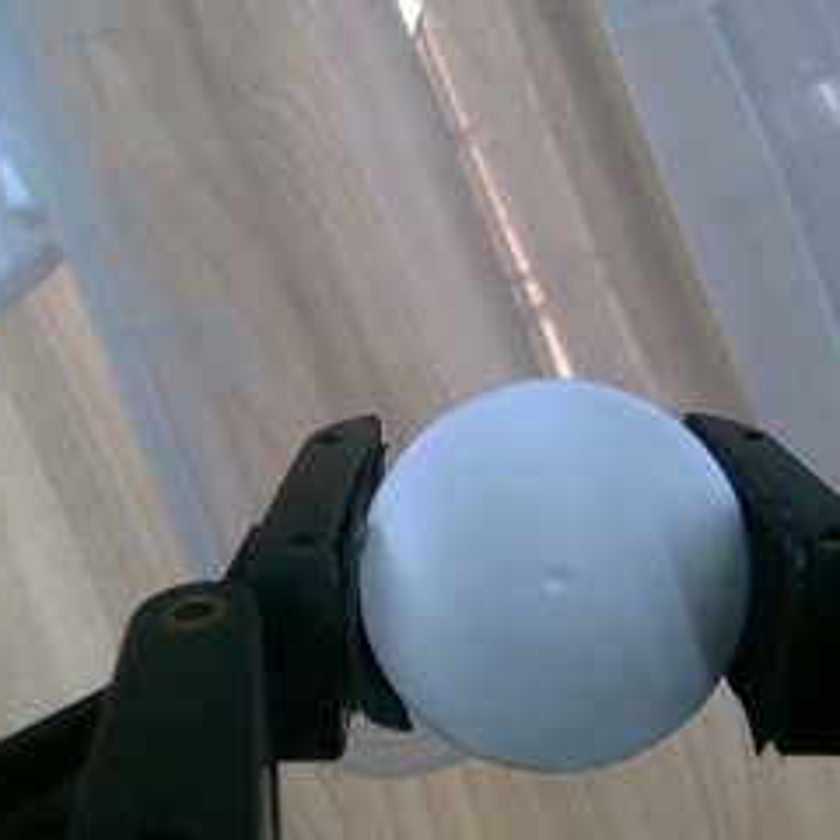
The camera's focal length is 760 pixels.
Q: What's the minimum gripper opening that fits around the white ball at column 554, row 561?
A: To fit around the white ball at column 554, row 561, the fingers should spread 4.1 cm.
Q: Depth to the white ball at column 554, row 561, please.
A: Looking through the camera, the white ball at column 554, row 561 is about 7.9 cm away.
